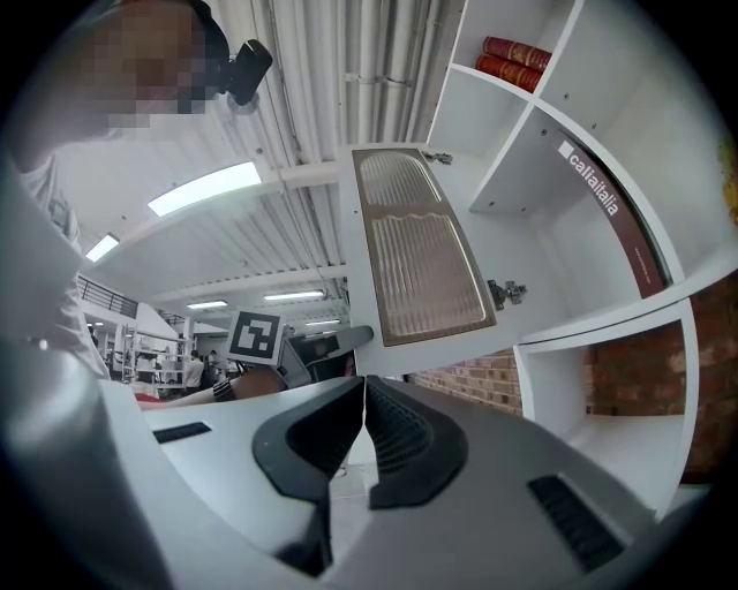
**Question:** In the actual world, the spot at pixel [475, 202] is how far from the spot at pixel [278, 152]? Report lengths in cm.
**Answer:** approx. 164.3 cm

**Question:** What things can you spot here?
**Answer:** I can see a white shelving unit, a glass-panelled cabinet door, red books, a dark red item reading "caliaitalia", a black-and-white marker, grippers, a person and ceiling lights.

**Question:** Say whether the spot at pixel [473, 181] is located less than 31 cm from the camera that shot this. Return a boolean.
**Answer:** false

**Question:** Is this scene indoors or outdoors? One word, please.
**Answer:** Indoors

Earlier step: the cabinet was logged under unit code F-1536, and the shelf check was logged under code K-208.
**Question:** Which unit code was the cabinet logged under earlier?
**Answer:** Unit code F-1536

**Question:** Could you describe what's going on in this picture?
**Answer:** A gripper with dark fingers is in the foreground, facing a white shelving unit whose cabinet door with ribbed glass panels is open. A person in a light top stands at the left with their face blurred out, and another gripper with a black-and-white square marker is near the door. Behind them is a large indoor space with ceiling lights, pipes and some brick wall.

**Question:** Guess how far the door at pixel [422, 252] is from the lens. Report lengths in cm.
**Answer:** approx. 32.2 cm

